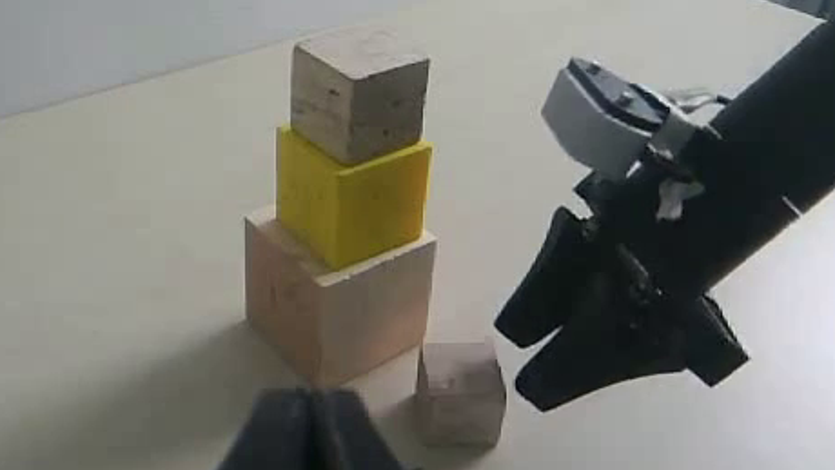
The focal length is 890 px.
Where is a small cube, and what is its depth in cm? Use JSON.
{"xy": [356, 80], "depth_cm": 41.9}
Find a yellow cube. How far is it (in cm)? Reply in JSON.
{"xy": [360, 211], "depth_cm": 46.2}
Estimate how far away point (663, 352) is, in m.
0.397
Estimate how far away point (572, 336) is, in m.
0.417
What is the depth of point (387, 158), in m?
0.455
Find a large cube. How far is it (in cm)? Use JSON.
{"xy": [343, 322], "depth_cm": 48.8}
